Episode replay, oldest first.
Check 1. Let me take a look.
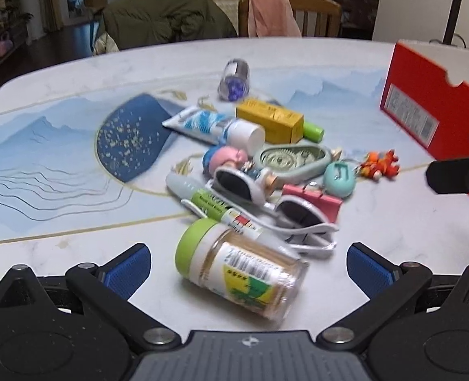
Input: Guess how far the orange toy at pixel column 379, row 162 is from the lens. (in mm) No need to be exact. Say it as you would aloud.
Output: Three hundred three millimetres.
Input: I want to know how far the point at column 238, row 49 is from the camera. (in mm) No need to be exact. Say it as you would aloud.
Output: Five hundred seventy-five millimetres.
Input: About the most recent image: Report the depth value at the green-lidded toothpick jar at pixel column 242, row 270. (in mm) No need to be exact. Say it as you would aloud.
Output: One hundred eighty millimetres.
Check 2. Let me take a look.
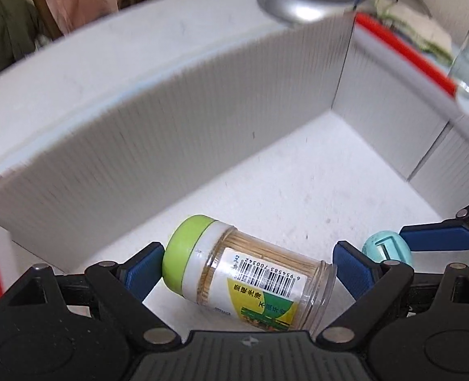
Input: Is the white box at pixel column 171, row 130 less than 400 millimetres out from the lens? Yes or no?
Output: Yes.
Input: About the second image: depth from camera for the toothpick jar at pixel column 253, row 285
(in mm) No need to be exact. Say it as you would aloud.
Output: One hundred twenty-four millimetres.
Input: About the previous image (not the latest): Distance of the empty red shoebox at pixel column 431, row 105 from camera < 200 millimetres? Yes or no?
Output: No.
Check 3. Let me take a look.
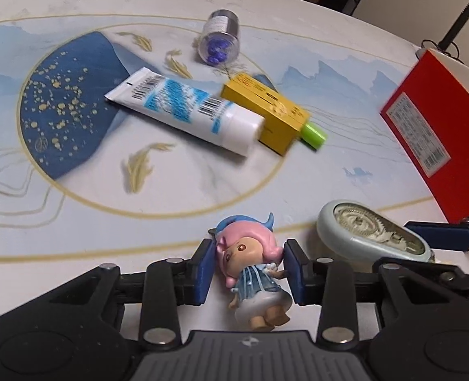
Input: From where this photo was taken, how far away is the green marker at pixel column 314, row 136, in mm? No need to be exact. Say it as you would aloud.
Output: Two hundred sixty-three millimetres.
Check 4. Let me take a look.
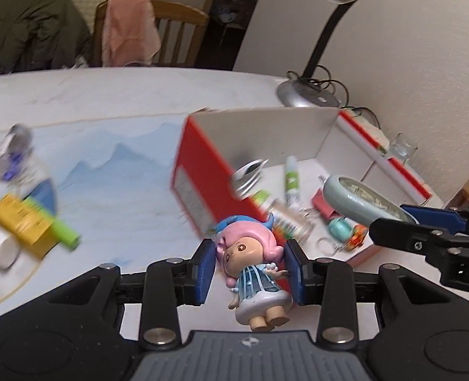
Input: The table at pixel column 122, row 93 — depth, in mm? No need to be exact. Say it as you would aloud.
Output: Five hundred eleven millimetres.
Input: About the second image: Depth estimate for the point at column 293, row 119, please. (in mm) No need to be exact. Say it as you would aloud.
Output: Two hundred fifty millimetres.
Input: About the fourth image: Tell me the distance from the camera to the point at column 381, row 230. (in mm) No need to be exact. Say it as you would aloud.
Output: One hundred seventy-four millimetres.
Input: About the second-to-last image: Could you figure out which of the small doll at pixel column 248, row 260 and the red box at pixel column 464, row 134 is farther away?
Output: The red box.
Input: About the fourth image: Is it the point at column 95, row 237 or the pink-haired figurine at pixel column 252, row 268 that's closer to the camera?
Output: The pink-haired figurine at pixel column 252, row 268.
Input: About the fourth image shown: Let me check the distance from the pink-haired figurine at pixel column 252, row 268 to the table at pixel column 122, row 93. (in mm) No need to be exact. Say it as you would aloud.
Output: Four hundred seventy-eight millimetres.
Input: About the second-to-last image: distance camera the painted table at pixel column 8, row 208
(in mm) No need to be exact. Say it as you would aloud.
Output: One hundred fifty-eight millimetres.
